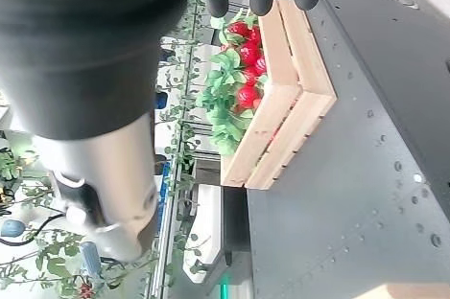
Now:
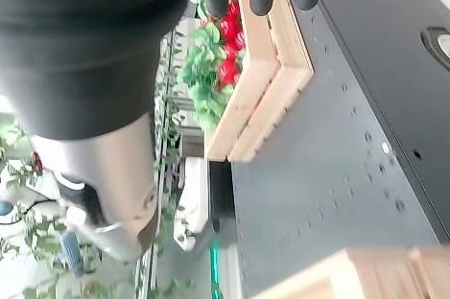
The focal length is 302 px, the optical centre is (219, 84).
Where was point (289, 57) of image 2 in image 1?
[311, 83]
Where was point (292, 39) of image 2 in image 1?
[313, 65]
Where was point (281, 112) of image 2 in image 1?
[302, 138]
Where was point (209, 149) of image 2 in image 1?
[226, 174]
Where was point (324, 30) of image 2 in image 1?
[347, 57]
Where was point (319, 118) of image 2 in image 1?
[343, 146]
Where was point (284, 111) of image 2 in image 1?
[305, 137]
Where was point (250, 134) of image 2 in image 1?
[270, 161]
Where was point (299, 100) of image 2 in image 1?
[321, 126]
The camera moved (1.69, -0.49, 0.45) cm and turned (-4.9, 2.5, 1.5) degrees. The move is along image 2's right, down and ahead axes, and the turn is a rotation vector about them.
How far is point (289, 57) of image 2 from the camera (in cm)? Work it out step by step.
Same point in image 1: (311, 83)
Lens distortion: small
Corrected for the turn = (311, 83) rotated by (4.9, -2.5, -1.5) degrees = (297, 55)
Disparity in x = 297 - 289 = 8 px, too small to triangulate
Depth by eye ≈ 60.7 cm
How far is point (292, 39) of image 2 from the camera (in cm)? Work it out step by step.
Same point in image 1: (313, 65)
Lens distortion: small
Corrected for the turn = (313, 65) rotated by (4.9, -2.5, -1.5) degrees = (299, 37)
Disparity in x = 299 - 292 = 7 px, too small to triangulate
Depth by eye ≈ 65.2 cm
